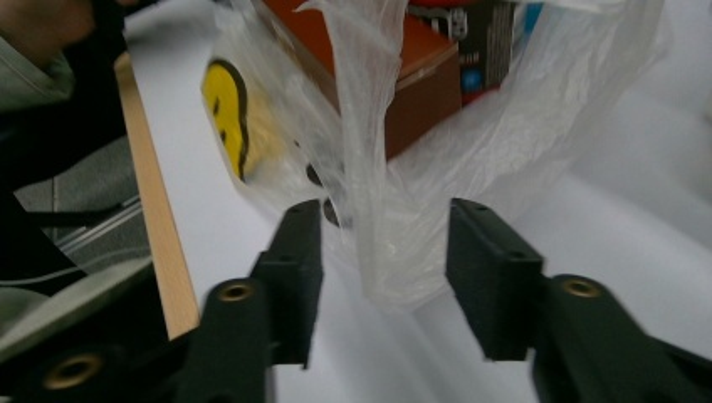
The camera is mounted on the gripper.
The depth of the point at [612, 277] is 13.4 centimetres.
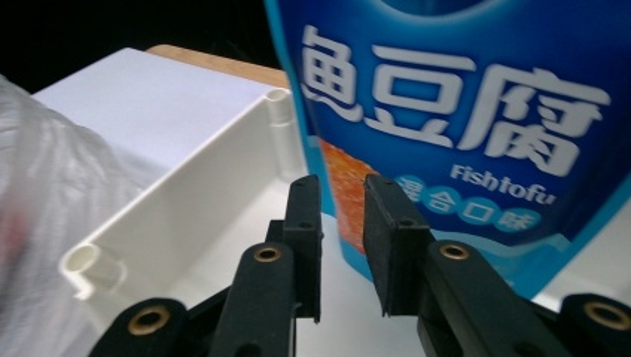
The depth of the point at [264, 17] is 142.3 centimetres.
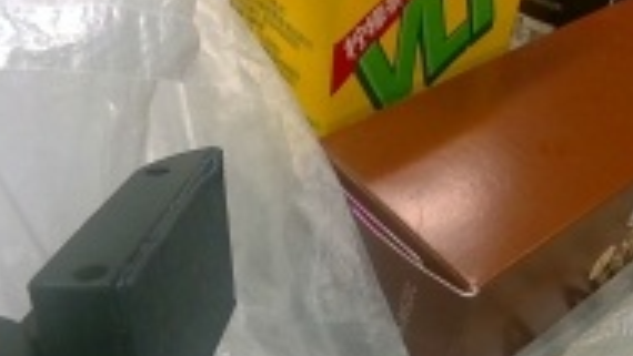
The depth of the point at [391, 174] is 14.5 centimetres.
